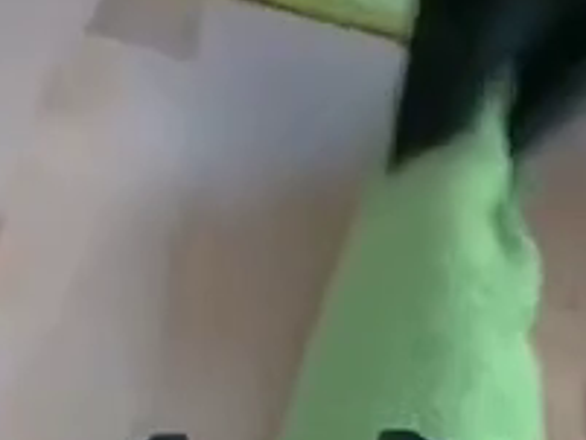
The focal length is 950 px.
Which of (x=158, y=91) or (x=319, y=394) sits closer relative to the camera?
(x=319, y=394)

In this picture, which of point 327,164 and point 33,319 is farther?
point 327,164

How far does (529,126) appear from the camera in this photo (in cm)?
26.5

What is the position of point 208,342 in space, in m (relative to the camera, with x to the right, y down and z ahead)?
(-0.020, 0.028, 0.213)

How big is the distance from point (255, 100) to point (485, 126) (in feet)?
0.205

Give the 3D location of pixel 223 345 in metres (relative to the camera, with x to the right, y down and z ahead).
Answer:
(-0.016, 0.029, 0.214)

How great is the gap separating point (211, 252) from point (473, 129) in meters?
0.074

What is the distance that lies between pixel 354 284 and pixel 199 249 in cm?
3.8

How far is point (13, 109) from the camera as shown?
0.237 m

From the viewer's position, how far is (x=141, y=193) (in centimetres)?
23.4

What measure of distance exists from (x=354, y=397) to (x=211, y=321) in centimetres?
3.7

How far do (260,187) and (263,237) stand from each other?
0.052ft

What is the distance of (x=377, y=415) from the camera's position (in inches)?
7.98

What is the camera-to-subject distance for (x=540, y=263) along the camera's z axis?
0.864ft

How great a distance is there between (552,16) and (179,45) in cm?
9.9

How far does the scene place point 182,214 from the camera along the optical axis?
0.234m

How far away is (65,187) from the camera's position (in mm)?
226

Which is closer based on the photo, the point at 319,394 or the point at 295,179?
the point at 319,394

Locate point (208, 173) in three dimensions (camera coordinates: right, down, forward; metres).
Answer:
(-0.022, -0.012, 0.245)

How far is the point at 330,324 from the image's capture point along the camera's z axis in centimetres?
22.4

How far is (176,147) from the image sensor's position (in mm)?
247
